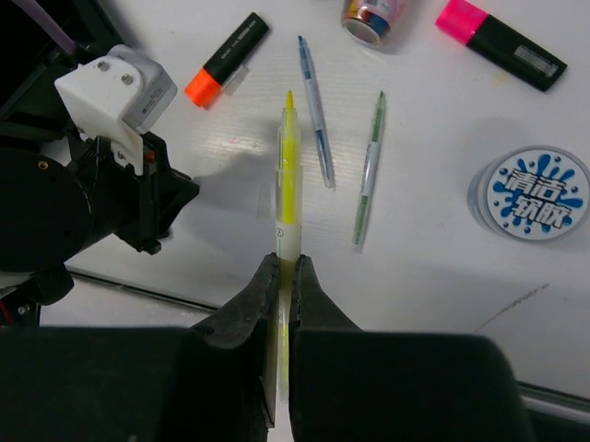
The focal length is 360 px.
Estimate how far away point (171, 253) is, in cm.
39.5
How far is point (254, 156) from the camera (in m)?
0.36
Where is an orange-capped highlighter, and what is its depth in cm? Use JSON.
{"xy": [206, 87], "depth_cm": 35.8}
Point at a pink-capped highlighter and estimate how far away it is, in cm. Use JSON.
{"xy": [470, 25], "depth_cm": 28.4}
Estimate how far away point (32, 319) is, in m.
0.45
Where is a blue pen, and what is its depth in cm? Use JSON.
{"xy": [310, 82], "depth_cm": 33.6}
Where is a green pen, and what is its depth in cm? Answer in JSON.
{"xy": [373, 149], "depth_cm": 32.3}
